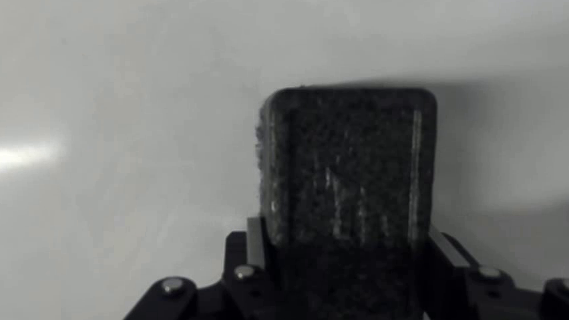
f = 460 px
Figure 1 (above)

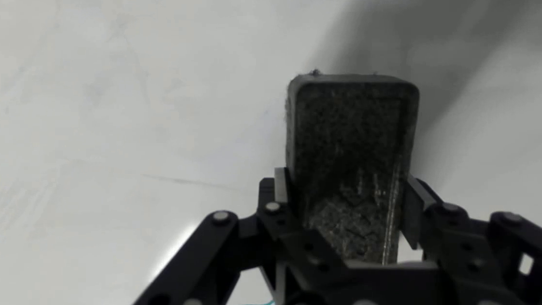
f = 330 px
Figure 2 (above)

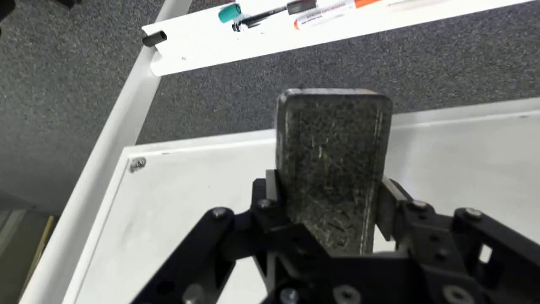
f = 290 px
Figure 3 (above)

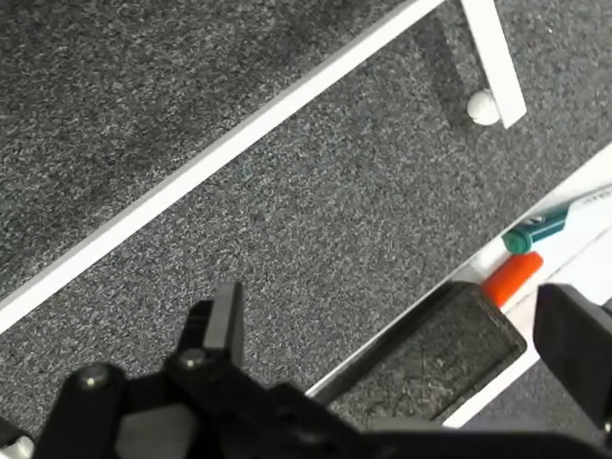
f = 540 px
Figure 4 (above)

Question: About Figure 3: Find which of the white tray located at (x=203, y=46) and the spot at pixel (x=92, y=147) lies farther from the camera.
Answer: spot at pixel (x=92, y=147)

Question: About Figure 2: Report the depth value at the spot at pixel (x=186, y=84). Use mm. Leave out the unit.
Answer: 197

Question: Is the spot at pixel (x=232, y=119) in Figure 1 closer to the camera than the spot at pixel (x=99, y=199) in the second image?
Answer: yep

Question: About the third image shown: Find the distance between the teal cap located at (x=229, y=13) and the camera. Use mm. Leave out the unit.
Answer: 451

